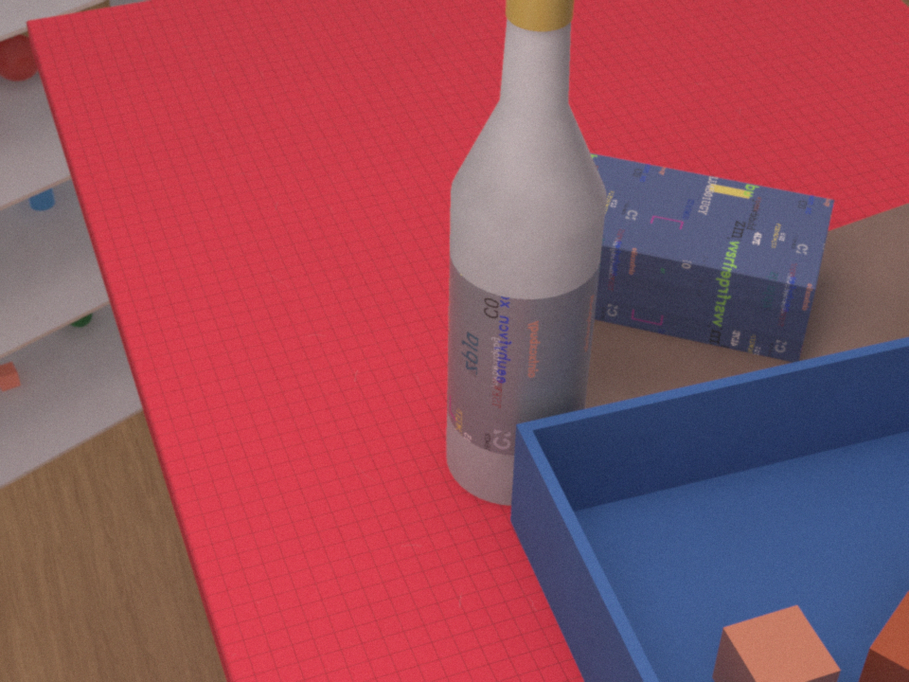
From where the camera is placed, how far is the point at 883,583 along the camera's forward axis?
2.585 feet

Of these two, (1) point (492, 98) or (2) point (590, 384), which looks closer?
(2) point (590, 384)

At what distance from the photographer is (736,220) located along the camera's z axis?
923 millimetres

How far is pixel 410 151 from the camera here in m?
1.081

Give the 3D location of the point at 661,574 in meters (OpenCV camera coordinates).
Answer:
(0.109, 0.123, 0.790)

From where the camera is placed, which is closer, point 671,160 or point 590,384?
point 590,384

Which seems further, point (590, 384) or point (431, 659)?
point (590, 384)

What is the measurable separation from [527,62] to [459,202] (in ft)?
0.274

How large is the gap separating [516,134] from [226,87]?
503mm

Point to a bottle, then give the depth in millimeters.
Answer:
[521, 258], 711 millimeters

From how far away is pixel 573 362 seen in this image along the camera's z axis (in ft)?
2.526

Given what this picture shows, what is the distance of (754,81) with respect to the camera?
115.7 cm

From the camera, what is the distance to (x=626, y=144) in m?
1.092

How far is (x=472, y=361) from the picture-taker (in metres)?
0.768

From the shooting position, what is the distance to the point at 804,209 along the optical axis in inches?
36.70

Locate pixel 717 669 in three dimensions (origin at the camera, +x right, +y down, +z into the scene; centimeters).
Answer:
(12.9, 16.1, 73.4)

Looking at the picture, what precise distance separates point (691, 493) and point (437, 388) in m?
0.166

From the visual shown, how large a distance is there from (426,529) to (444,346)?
149 mm
